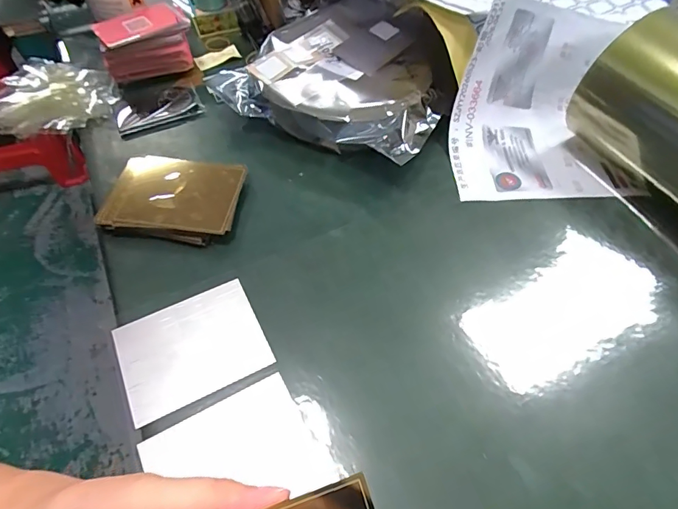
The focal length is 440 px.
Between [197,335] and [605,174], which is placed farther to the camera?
[605,174]

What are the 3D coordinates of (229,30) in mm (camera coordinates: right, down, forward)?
(-145, -297, 579)

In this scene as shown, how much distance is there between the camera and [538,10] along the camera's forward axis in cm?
40.7

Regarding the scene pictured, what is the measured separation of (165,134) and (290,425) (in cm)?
32.3

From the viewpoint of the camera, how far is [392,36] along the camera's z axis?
47.6 centimetres

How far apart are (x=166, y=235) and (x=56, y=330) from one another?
100.0 cm

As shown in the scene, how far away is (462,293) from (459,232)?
62 millimetres

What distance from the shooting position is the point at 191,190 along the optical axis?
1.274ft

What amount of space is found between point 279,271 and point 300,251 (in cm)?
2.5

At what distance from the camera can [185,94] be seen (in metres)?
0.483

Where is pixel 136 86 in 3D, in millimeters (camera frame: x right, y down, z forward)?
(-238, -198, 513)

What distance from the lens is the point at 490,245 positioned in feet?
1.191

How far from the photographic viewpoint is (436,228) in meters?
0.378

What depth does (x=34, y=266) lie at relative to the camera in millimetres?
1294

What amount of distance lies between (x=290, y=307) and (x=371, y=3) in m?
0.360

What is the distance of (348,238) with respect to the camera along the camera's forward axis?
1.228 ft

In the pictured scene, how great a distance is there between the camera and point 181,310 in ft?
1.112

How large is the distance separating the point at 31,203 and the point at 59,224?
5.45 inches

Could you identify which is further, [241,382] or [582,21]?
[582,21]

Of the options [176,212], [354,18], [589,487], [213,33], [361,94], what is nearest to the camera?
[589,487]

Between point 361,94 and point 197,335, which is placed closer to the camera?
point 197,335

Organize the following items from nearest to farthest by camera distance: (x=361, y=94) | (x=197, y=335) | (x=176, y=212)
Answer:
(x=197, y=335) < (x=176, y=212) < (x=361, y=94)

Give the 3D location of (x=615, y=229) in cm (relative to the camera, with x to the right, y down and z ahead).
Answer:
(23.7, -2.1, 37.4)
